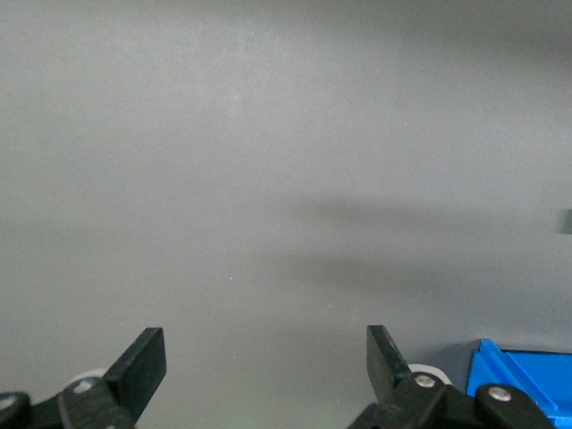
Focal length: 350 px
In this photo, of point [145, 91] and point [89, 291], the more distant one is point [89, 291].
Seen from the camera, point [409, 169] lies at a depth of 19in.
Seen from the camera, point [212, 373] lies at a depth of 23in.
